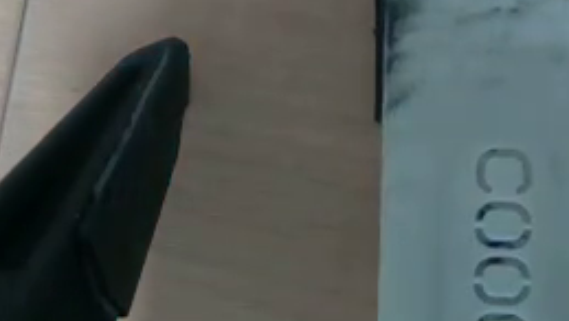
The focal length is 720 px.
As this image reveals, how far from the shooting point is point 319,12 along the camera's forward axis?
149 millimetres

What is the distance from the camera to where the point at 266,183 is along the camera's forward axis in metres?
0.15

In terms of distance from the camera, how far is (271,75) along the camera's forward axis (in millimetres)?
150

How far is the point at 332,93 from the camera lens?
0.15 metres

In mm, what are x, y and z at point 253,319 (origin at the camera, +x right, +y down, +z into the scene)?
(-5, 30, 146)

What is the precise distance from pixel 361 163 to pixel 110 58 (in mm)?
57

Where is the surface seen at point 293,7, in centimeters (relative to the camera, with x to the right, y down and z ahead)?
(0.2, -3.2, 15.0)

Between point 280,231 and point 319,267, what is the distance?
1.0cm

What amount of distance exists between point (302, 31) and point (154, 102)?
0.05m

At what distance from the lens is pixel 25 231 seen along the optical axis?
0.297ft

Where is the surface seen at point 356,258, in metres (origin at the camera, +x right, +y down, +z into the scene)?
(0.015, 0.019, 0.144)

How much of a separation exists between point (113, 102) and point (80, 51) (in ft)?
0.18

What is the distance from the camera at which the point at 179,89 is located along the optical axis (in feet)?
0.42

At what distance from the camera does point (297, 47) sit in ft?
0.49

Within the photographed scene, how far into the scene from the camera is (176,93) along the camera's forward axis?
125mm

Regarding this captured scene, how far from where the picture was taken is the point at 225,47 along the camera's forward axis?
0.15 metres

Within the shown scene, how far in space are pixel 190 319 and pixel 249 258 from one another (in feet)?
0.05
